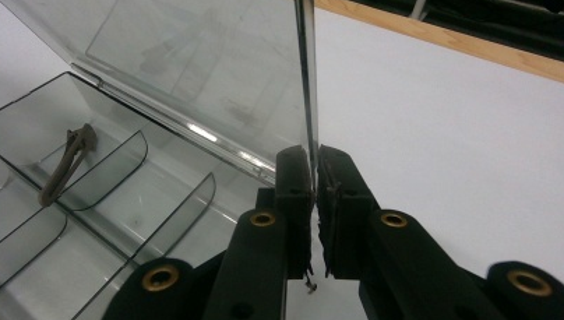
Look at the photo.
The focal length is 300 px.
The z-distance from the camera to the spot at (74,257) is 6.4 in.
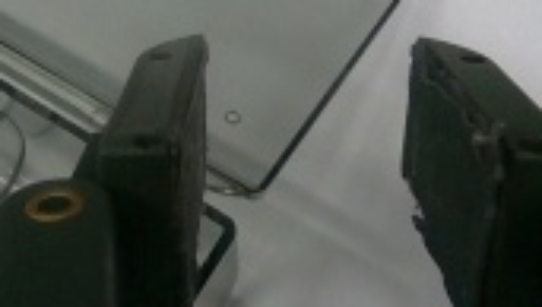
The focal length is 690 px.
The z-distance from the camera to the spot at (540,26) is 7.4 in.
